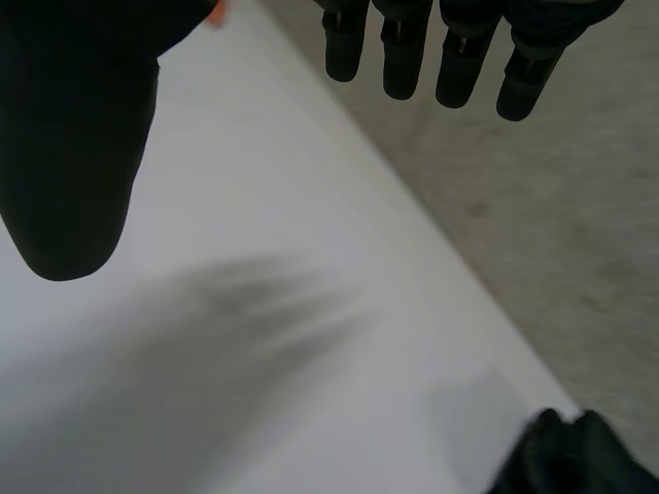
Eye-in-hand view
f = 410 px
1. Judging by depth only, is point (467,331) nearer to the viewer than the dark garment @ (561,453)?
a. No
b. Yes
a.
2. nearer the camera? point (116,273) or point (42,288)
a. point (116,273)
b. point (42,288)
b.
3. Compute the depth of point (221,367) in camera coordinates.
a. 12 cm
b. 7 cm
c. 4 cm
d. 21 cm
d.
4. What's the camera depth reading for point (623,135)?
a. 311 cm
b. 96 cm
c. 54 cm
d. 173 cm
c.
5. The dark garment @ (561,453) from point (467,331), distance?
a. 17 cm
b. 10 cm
a.
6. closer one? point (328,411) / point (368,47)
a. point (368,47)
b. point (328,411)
b.
